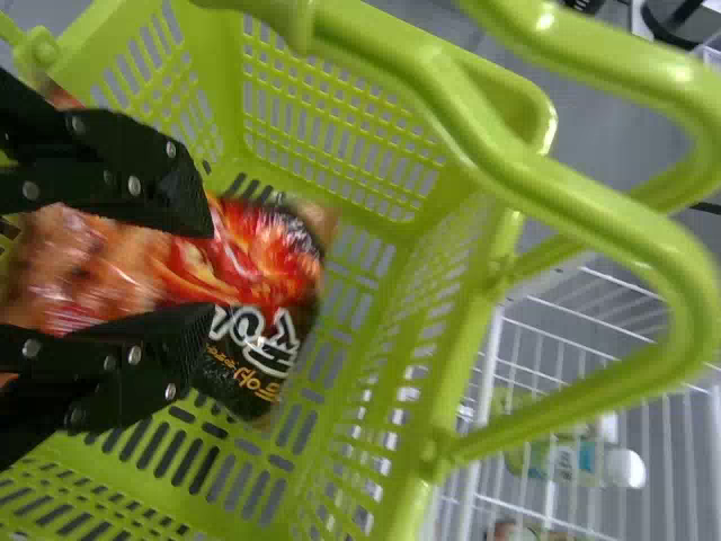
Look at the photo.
**Question:** Is the spot at pixel 204,319 nearer than 0.073m to the camera or not?
**Answer:** no

